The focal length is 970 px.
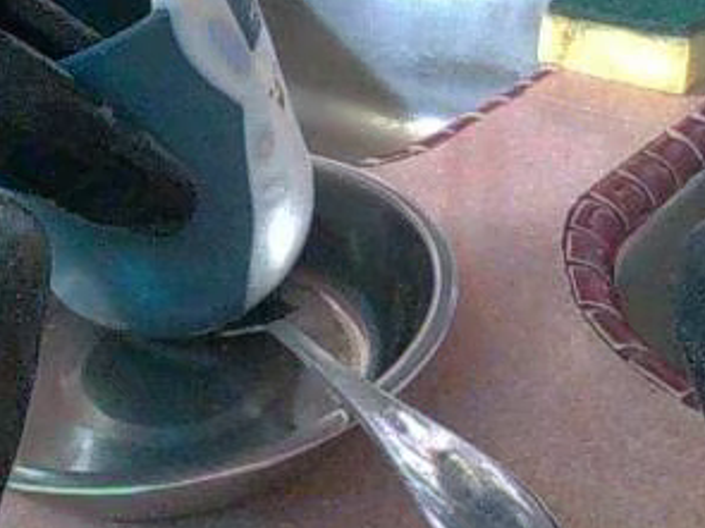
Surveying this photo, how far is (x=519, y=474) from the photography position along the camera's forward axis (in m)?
0.222

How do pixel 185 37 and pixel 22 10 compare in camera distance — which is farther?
pixel 22 10

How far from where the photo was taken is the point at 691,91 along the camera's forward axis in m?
0.396

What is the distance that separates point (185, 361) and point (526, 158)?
161mm

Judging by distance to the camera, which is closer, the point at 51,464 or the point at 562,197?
the point at 51,464

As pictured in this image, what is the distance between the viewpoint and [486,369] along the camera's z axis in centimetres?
25.3

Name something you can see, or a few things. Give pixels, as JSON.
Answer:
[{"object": "steel bowl", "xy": [347, 352]}]

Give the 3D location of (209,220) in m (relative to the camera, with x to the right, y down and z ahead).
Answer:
(-0.033, -0.010, 0.221)

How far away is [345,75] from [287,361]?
0.508 meters

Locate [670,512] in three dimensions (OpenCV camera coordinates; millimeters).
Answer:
(66, 51, 211)

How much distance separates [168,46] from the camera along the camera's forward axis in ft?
0.627

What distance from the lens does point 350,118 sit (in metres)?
0.723

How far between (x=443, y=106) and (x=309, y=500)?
490 mm

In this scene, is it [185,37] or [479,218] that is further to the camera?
[479,218]

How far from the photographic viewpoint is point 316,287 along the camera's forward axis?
0.267 metres

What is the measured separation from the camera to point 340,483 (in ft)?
0.727

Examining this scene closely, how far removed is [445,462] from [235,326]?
0.097 meters

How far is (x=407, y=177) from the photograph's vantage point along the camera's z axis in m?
0.346
